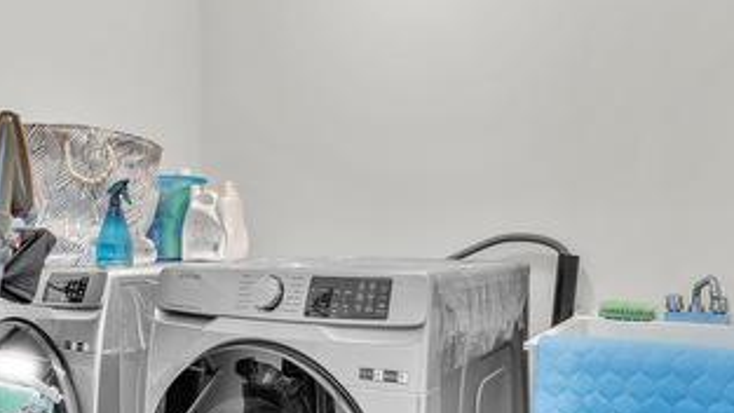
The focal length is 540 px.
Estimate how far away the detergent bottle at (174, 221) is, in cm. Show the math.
Edge pixels: (183, 170), (171, 262)
Actual size ≈ 31.2 cm
Size in the image = √((183 − 171)² + (262 − 170)²) = 93 px
Distance = focal length × actual size / size in the image = 540 × 31.2 / 93 = 181.2 cm
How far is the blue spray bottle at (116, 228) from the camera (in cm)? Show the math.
Edge pixels: (116, 181), (116, 266)
Actual size ≈ 23.2 cm
Size in the image = 266 − 181 = 85 px
Distance = focal length × actual size / size in the image = 540 × 23.2 / 85 = 147.4 cm
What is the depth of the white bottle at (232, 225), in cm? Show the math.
Edge pixels: (231, 181), (236, 260)
Actual size ≈ 26.9 cm
Size in the image = √((236 − 231)² + (260 − 181)²) = 79 px
Distance = focal length × actual size / size in the image = 540 × 26.9 / 79 = 183.9 cm
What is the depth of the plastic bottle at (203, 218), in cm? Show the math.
Edge pixels: (204, 184), (204, 262)
Actual size ≈ 26.4 cm
Size in the image = 262 − 184 = 78 px
Distance = focal length × actual size / size in the image = 540 × 26.4 / 78 = 182.8 cm
